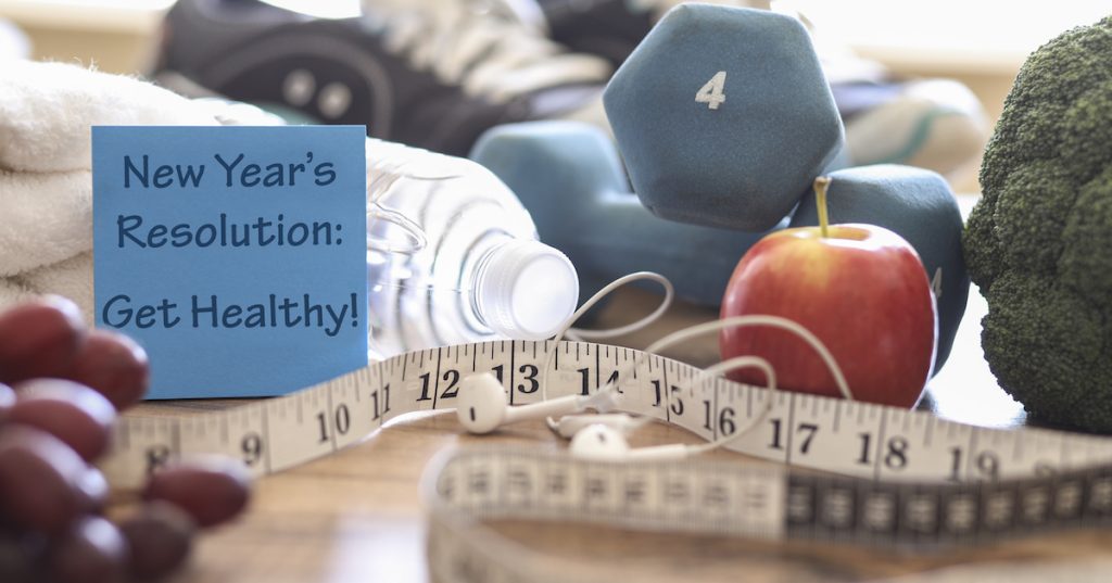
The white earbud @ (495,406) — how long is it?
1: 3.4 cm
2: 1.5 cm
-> 1: 3.4 cm
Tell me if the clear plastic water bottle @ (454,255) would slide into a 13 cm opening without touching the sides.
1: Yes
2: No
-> 1: Yes
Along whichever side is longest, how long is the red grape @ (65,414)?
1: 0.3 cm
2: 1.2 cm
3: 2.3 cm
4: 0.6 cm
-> 3: 2.3 cm
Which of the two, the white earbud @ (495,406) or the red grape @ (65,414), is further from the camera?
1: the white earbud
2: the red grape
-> 1: the white earbud
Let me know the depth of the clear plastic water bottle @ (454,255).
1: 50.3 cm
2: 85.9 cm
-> 1: 50.3 cm
